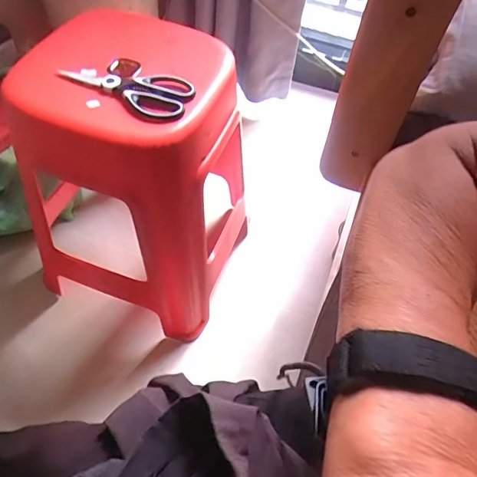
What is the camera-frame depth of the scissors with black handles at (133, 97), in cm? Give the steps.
Edge pixels: (58, 76), (193, 86)
Real size across the view ≈ 18.3 cm
Apparent size = √((193 - 58)² + (86 - 76)²) = 135 px
Focal length ≈ 430 px
Distance = focal length × real size / apparent size = 430 × 18.3 / 135 = 58.3 cm
